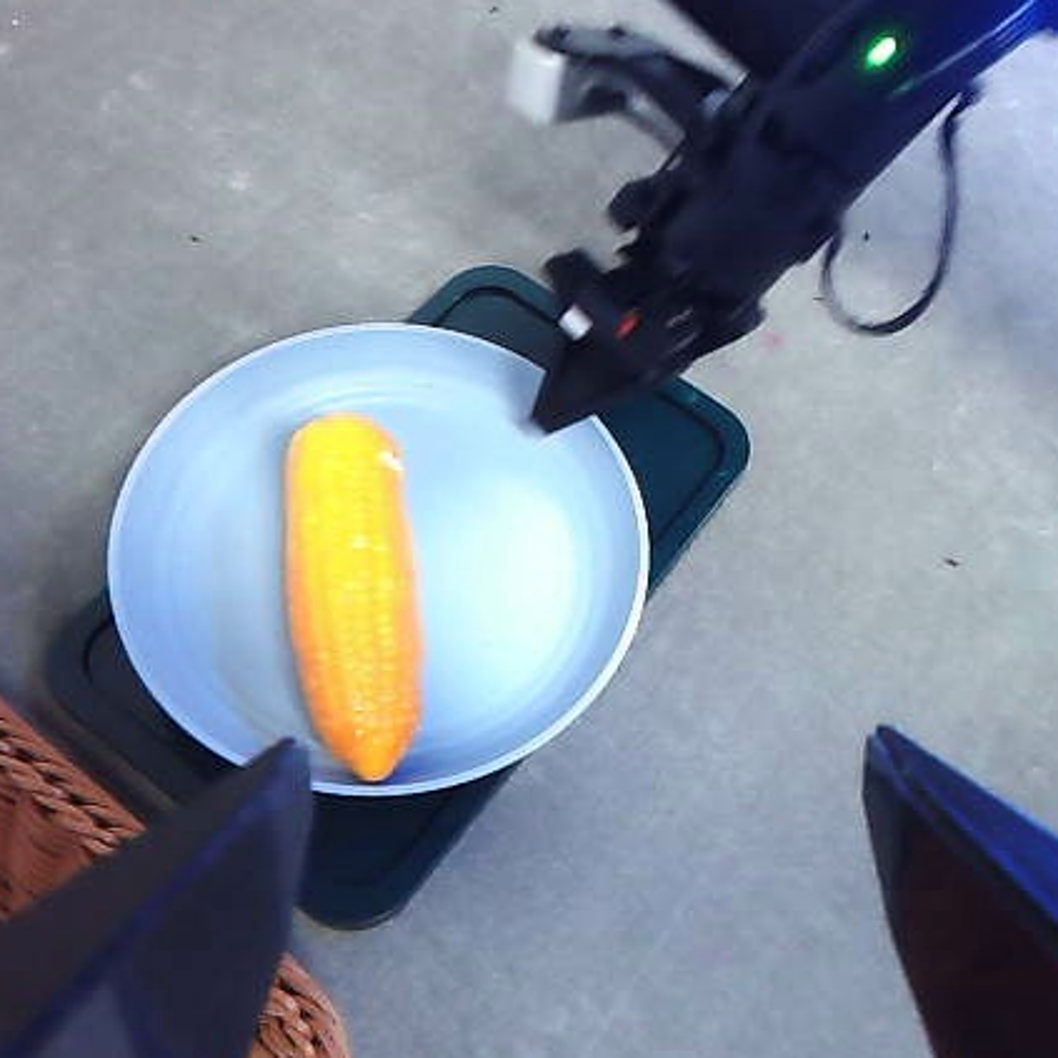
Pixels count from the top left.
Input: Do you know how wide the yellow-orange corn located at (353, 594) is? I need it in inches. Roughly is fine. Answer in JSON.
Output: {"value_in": 2}
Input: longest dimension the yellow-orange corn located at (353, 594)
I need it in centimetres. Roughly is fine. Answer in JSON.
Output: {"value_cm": 15}
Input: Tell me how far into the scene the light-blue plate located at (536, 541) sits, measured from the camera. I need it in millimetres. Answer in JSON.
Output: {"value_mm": 472}
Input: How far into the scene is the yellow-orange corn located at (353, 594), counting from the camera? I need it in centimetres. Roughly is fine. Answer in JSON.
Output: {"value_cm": 41}
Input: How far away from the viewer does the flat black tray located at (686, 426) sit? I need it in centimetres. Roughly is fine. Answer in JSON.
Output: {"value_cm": 52}
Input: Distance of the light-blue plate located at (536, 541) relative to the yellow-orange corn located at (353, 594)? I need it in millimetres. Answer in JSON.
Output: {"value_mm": 88}
